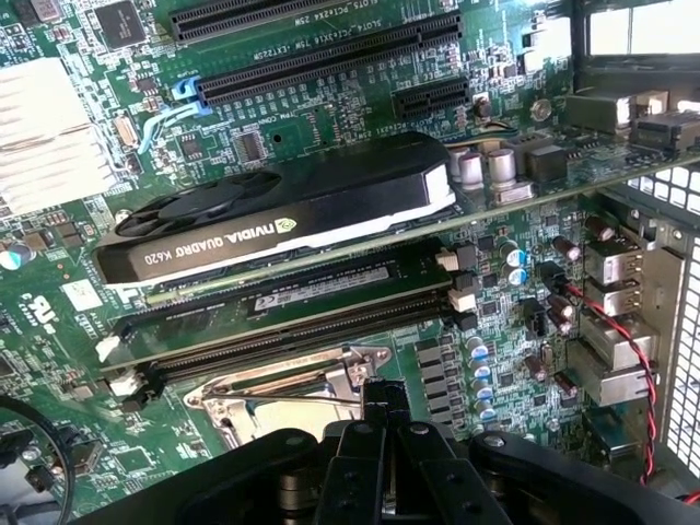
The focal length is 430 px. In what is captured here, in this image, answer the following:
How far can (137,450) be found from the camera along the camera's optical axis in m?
0.219

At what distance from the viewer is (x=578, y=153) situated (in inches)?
4.64

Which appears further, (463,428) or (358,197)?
(463,428)

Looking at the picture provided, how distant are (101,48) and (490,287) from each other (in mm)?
174

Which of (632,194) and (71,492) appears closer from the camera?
(632,194)

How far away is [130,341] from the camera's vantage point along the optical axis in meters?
0.168

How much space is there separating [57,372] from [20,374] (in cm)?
1.6

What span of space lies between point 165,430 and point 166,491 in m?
0.152

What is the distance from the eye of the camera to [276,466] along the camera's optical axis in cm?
9.2

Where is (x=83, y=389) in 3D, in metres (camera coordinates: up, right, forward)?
(-0.056, -0.122, 0.196)

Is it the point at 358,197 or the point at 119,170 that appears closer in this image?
the point at 358,197

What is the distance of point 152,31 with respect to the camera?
139 mm

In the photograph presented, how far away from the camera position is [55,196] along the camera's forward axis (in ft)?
0.484

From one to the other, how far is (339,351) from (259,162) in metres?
0.092

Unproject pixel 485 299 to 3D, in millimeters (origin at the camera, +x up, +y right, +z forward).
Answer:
(-14, 62, 196)

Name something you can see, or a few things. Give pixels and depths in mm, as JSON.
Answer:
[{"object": "green motherboard", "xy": [327, 98], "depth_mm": 153}]

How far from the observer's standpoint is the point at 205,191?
0.130 meters

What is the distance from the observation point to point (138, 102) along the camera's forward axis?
148 mm
